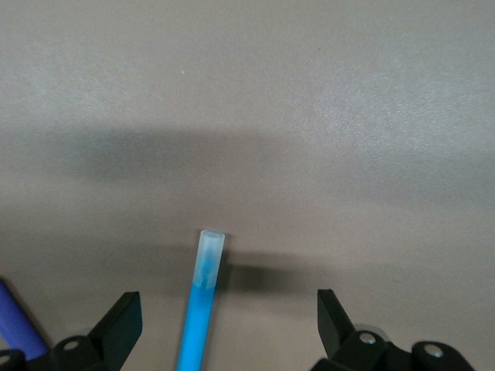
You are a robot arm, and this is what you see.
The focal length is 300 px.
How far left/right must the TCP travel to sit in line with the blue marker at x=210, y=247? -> left: 1.3 centimetres
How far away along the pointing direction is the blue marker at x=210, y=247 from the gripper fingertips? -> roughly 2.8 centimetres
